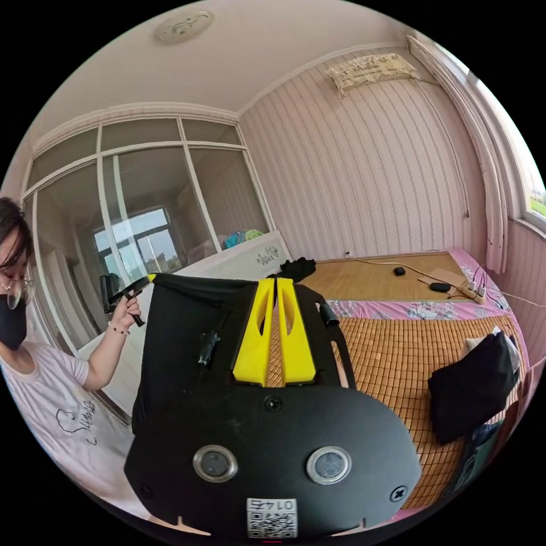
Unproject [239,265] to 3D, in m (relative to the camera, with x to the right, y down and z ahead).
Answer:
(-0.410, -0.152, 1.837)

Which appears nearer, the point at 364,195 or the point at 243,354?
the point at 243,354

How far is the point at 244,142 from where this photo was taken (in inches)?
77.93

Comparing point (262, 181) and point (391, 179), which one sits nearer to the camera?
point (391, 179)

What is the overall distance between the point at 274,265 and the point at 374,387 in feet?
6.191

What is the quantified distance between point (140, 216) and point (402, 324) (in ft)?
7.581

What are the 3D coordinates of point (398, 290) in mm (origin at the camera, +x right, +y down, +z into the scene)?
(912, 88, 958)

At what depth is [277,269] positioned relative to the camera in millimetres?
2241

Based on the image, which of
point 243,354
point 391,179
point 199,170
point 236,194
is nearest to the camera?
point 243,354

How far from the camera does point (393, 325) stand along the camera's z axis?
0.722m

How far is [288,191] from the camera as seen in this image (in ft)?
6.623

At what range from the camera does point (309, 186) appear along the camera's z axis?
182.4cm

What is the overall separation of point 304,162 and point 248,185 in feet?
3.009

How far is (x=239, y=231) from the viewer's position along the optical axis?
2.199 m

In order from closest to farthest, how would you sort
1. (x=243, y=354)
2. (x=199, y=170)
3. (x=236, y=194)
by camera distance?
(x=243, y=354) < (x=199, y=170) < (x=236, y=194)

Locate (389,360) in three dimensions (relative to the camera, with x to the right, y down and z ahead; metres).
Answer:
(0.516, 0.366, 0.549)

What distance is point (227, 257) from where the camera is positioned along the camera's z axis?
1.746m

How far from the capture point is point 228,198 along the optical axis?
6.585 ft

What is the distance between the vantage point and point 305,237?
220.9cm

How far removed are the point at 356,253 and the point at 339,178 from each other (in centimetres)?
94.8

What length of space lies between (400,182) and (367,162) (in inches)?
16.45

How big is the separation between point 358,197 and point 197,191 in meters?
1.844

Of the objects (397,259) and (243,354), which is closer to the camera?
(243,354)
